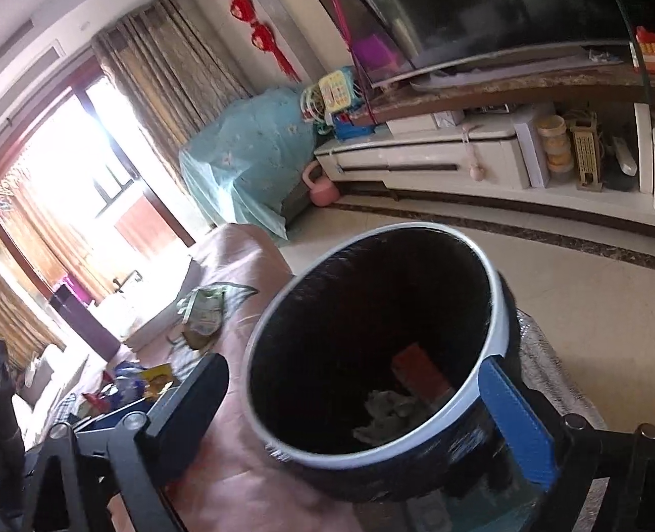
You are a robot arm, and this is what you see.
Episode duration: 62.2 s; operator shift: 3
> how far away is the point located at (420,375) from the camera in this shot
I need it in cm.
Seen from the camera, the point located at (420,375) lies at a depth of 29.6 centimetres.
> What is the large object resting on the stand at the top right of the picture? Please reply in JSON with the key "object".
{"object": "television"}
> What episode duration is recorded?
62.2 s
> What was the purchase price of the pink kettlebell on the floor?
The photo does not show what the kettlebell cost, so its price cannot be determined.
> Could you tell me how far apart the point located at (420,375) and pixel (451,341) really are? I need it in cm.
A string stretched from the point located at (420,375) to pixel (451,341) would measure 5.0 centimetres.
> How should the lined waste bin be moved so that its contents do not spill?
Keep it upright and steady.
